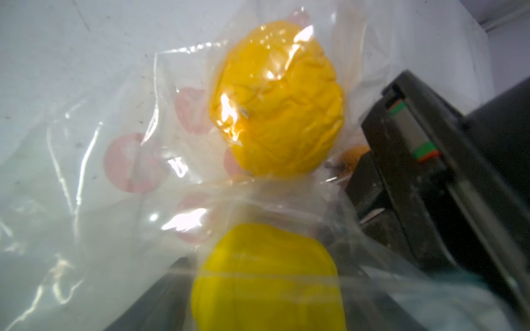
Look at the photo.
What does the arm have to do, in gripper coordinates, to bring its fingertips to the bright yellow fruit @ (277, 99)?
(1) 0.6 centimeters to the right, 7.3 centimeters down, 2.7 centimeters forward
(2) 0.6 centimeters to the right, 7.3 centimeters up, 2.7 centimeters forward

(2)

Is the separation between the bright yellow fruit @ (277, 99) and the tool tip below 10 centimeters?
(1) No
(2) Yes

(2)

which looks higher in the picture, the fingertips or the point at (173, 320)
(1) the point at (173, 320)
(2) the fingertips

(2)

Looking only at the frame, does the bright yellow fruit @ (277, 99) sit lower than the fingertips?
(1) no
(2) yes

(1)

